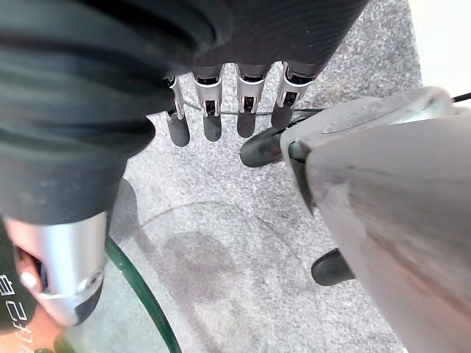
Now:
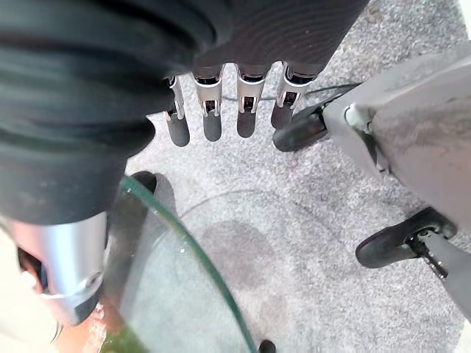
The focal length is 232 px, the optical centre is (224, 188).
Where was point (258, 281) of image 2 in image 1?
[218, 294]
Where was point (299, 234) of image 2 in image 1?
[259, 249]
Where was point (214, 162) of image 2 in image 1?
[181, 171]
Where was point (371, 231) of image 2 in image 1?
[326, 249]
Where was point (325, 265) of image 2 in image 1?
[283, 281]
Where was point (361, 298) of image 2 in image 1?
[314, 314]
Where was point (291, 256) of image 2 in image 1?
[250, 270]
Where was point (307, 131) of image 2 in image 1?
[270, 150]
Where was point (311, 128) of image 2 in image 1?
[274, 147]
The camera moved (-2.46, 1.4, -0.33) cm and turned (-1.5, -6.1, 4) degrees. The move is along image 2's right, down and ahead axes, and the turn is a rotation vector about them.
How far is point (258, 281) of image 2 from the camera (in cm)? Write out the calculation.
Same point in image 1: (218, 294)
Lens distortion: small
With the camera's turn undone = (218, 294) rotated by (1.5, 6.1, -4) degrees = (250, 287)
Shift in x = 250 - 258 = -8 px, too small to triangulate
Estimated depth ~ 63.9 cm
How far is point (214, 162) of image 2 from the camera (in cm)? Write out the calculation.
Same point in image 1: (181, 171)
Lens distortion: small
With the camera's turn undone = (181, 171) rotated by (1.5, 6.1, -4) degrees = (205, 167)
Shift in x = 205 - 214 = -9 px, too small to triangulate
Estimated depth ~ 58.7 cm
